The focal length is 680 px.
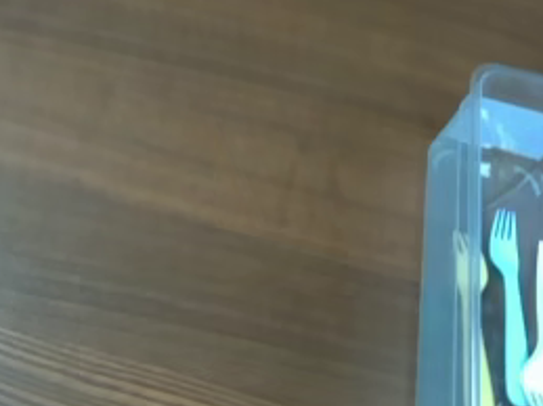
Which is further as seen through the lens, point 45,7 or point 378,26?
point 378,26

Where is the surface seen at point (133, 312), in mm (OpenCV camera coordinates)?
(-100, 79, 481)

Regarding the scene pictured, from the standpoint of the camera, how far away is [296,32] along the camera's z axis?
0.64m

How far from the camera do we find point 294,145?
579 mm

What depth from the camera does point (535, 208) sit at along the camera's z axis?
606 millimetres

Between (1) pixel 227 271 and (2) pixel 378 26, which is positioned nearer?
(1) pixel 227 271

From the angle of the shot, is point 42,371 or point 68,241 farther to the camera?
point 68,241

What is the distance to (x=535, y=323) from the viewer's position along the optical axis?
1.812ft

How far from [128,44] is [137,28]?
0.02 m

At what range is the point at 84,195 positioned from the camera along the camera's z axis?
0.51 meters

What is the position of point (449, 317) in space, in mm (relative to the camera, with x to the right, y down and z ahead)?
(135, 87, 533)

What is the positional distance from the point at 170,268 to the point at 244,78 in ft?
0.63

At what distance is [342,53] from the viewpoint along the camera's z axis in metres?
0.64

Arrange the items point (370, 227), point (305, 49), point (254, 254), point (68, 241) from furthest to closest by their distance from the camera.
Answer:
point (305, 49) → point (370, 227) → point (254, 254) → point (68, 241)

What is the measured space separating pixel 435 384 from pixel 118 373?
0.753ft

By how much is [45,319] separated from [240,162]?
0.653 ft

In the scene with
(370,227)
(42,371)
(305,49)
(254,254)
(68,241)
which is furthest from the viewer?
(305,49)

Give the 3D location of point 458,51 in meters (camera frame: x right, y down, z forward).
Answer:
(0.179, -0.147, 0.676)

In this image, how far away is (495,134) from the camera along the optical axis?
60.5cm

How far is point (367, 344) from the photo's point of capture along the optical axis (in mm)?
516

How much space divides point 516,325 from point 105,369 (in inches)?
12.50

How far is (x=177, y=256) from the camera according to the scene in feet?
1.67
